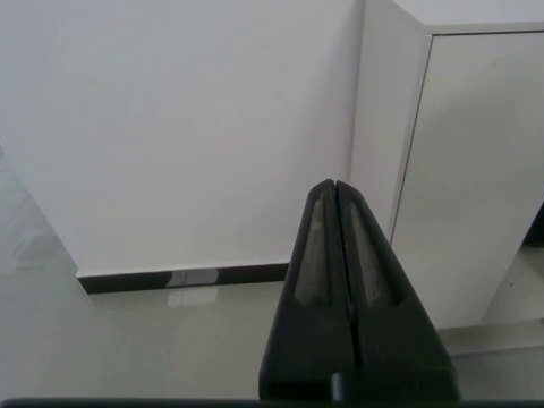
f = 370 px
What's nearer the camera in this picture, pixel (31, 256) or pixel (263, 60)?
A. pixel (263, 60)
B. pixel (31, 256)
A.
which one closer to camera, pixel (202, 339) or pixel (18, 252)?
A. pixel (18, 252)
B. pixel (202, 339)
B.
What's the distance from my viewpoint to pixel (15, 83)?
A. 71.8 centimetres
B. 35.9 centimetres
A.
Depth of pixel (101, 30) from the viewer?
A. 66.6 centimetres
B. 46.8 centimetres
A.
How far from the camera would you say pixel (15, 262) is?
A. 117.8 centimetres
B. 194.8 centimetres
A.
